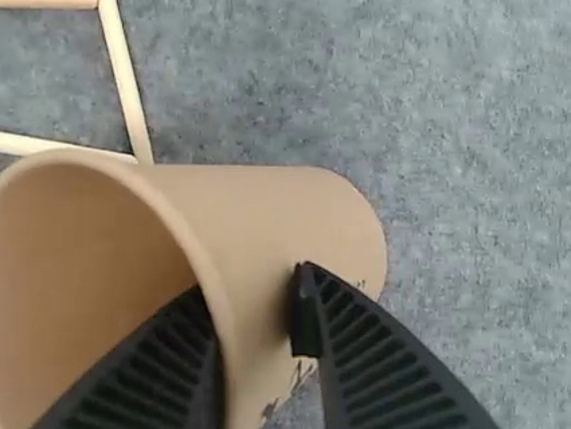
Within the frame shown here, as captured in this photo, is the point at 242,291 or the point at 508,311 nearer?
the point at 242,291

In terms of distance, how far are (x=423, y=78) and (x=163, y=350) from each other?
0.610 feet

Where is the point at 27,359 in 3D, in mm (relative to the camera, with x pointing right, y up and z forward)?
(-59, -33, 146)

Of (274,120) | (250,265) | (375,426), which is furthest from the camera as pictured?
(274,120)

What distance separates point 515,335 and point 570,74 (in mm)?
133

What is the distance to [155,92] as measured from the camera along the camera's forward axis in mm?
197

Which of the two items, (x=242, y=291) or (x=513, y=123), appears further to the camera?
(x=513, y=123)

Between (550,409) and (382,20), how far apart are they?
18.4 cm

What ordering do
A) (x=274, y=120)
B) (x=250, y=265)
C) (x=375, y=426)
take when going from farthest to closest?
1. (x=274, y=120)
2. (x=250, y=265)
3. (x=375, y=426)

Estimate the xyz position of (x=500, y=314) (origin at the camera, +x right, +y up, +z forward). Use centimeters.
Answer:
(9.2, -4.3, 26.3)

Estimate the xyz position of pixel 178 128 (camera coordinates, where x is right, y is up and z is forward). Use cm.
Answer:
(-3.5, 2.8, 20.0)

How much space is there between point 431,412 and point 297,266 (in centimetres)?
4.9

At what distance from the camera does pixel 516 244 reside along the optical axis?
0.271m

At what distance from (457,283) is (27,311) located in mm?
168

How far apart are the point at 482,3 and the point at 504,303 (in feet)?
0.443

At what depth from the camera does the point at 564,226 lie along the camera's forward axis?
28.8cm

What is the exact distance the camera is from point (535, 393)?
269 millimetres

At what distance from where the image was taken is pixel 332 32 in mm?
230

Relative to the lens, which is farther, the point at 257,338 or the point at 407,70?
the point at 407,70

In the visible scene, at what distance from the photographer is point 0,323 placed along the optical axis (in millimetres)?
142

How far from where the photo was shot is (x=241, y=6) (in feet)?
0.697

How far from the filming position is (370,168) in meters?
0.236

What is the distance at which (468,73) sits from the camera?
264 mm
